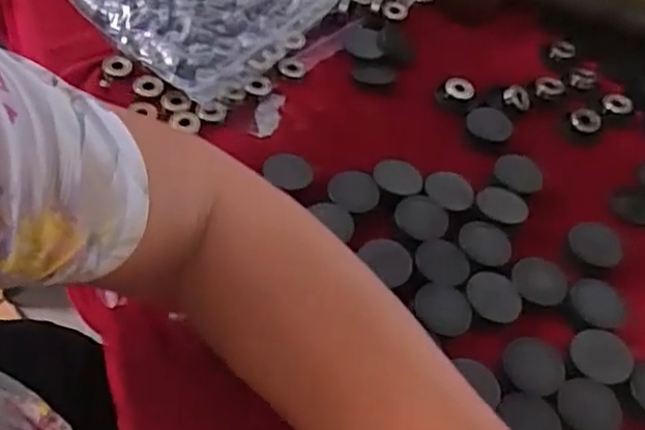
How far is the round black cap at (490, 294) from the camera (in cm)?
43.1
